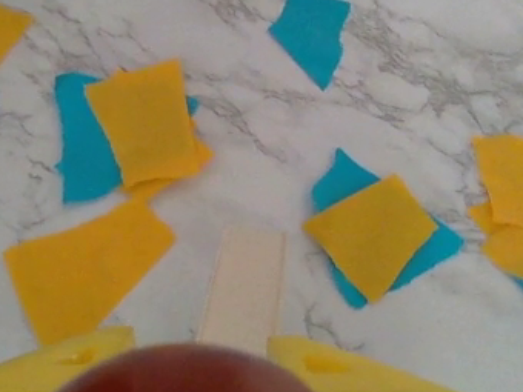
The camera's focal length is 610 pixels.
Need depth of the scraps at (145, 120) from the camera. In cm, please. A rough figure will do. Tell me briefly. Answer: The scraps at (145, 120) sits 31 centimetres from the camera.
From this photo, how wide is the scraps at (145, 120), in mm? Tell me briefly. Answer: The width across the scraps at (145, 120) works out to 44 millimetres.
